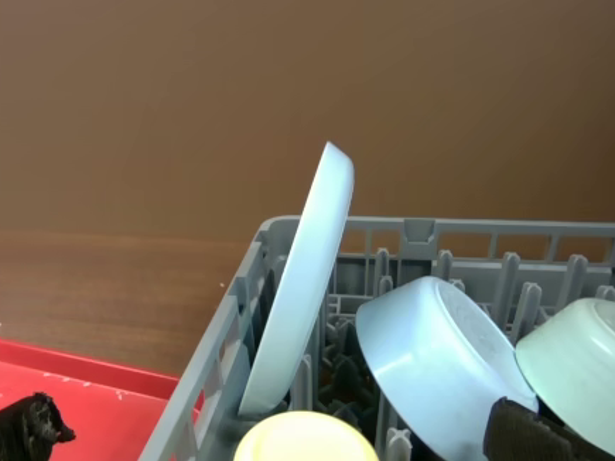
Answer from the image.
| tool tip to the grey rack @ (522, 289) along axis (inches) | 11 |
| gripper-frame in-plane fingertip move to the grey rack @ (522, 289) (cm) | 21 to the right, then 12 down |
